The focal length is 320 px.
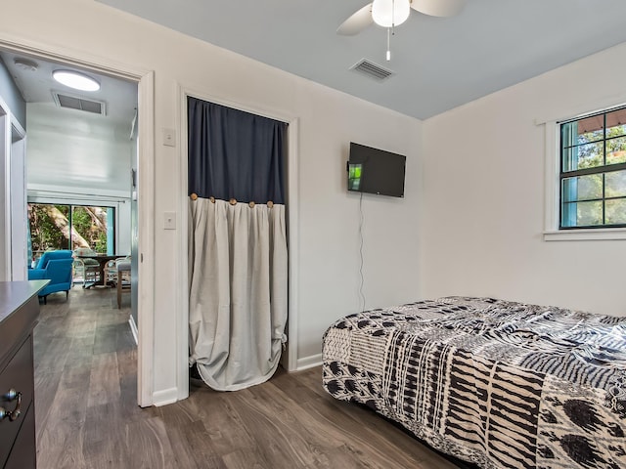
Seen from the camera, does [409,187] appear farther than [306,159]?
Yes

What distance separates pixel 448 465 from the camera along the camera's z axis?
60.6 inches

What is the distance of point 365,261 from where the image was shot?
3252 millimetres

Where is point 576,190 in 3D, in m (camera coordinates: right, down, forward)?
(2.25, -0.38, 2.72)

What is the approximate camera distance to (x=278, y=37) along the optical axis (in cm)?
229

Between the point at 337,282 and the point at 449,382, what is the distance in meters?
1.62

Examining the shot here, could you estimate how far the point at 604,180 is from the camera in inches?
102

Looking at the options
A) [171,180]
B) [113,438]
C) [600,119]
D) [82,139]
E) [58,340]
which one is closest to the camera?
[113,438]

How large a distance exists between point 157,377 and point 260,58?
8.07 ft

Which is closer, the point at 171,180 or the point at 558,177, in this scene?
the point at 171,180

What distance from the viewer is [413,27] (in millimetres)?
2166

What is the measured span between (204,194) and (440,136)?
8.94ft

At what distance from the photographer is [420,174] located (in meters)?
3.79

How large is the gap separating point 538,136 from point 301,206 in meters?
2.19

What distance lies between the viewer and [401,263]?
3588 mm

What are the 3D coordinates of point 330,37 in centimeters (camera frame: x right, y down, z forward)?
(12, -141, 228)

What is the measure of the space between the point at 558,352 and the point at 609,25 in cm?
226

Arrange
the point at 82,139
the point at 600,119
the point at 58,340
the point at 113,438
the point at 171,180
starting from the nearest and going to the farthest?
the point at 113,438, the point at 171,180, the point at 600,119, the point at 58,340, the point at 82,139

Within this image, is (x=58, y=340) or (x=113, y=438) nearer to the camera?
(x=113, y=438)

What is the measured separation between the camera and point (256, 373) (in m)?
2.49

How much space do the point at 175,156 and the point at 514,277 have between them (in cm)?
307

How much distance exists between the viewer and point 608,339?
1639 millimetres

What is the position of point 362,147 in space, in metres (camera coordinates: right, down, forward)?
(0.48, -0.86, 3.11)
